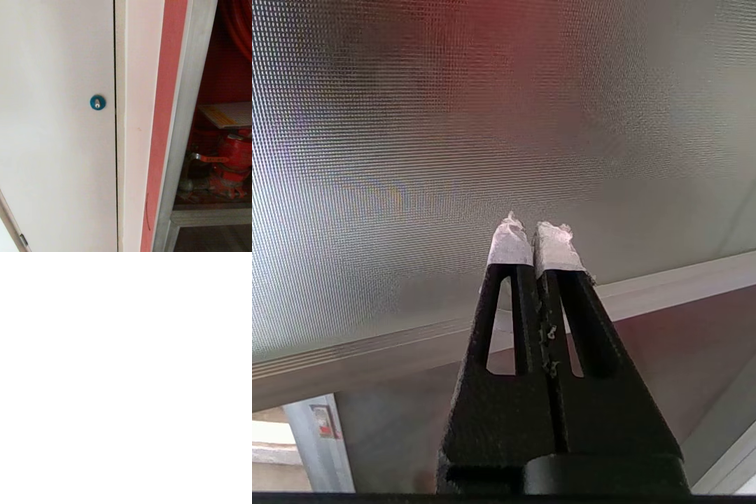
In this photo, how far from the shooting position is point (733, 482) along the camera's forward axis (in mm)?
695

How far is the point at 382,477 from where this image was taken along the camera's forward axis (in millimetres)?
707

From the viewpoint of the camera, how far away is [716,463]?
69.5 centimetres

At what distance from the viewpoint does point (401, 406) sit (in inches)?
22.41
